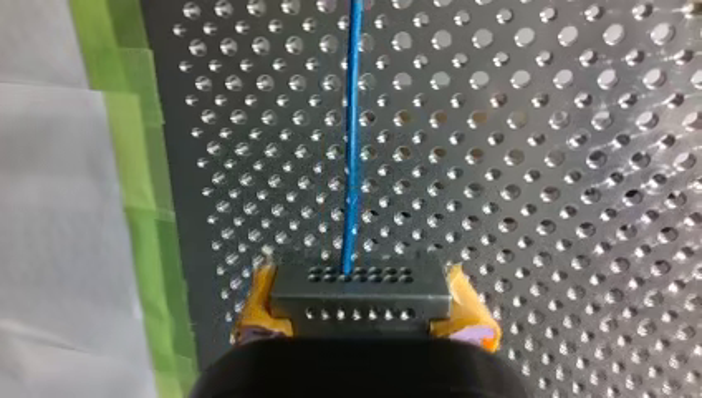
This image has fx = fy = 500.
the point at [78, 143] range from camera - 13.6 inches
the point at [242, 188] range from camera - 12.7 inches
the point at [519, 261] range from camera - 11.5 inches
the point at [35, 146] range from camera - 14.2 inches
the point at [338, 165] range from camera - 11.7 inches
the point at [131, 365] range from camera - 16.9 inches
